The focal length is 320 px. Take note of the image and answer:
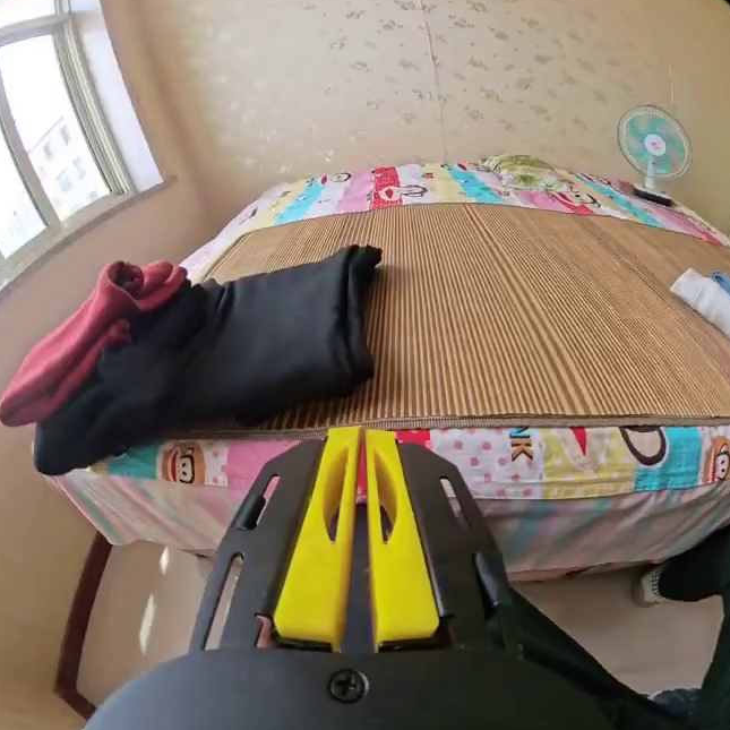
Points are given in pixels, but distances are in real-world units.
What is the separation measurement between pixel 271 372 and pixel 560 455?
358 millimetres

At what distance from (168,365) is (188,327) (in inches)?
3.69

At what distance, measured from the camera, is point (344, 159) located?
171.3 cm

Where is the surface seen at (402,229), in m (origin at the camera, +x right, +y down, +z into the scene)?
(0.104, -0.390, 0.883)

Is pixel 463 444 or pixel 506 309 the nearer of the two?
pixel 463 444

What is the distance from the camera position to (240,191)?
187.8 centimetres

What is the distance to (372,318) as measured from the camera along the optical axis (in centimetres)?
55.0

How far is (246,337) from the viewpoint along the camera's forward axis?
1.546 feet

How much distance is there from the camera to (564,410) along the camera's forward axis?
344mm

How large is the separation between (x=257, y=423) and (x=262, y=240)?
0.85 metres

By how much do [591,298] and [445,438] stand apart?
1.477ft

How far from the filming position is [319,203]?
4.239 ft

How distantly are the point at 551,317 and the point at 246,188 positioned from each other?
6.679ft

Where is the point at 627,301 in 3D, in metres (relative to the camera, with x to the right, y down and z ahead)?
(0.521, -0.157, 0.518)

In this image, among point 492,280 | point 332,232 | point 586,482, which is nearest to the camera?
point 586,482

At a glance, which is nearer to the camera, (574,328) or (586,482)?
(586,482)

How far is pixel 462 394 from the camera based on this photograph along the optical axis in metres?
0.39

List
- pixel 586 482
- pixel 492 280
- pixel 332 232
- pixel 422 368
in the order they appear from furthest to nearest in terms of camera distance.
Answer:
1. pixel 332 232
2. pixel 492 280
3. pixel 422 368
4. pixel 586 482

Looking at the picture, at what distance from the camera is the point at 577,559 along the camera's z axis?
0.39m

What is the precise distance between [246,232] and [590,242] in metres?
1.17

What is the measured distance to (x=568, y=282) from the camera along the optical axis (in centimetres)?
58.1

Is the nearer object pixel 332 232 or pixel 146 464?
pixel 146 464

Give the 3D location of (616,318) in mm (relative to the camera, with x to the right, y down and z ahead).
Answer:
(448, -108, 477)
